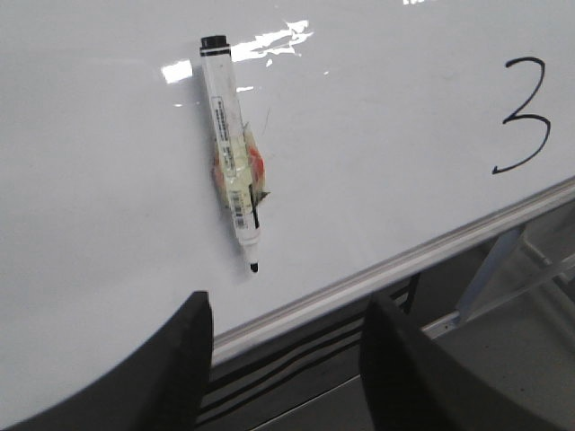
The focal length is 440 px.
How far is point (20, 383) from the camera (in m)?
0.264
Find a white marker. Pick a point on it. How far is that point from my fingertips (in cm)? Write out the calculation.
Where the fingertips would meet: pixel (286, 323), depth ≈ 11.6 cm
White marker: pixel (218, 75), depth ≈ 23.3 cm
Ahead = object depth − fingertip depth = 23.3 − 11.6 = 11.7 cm
Right of the fingertips ≈ -3.6 cm
Down from the fingertips ≈ -9.7 cm
Distance = √(ahead² + right² + down²) = √(11.7² + (-3.6)² + (-9.7)²) = 15.6 cm
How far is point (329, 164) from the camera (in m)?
0.289
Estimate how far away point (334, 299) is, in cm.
31.6
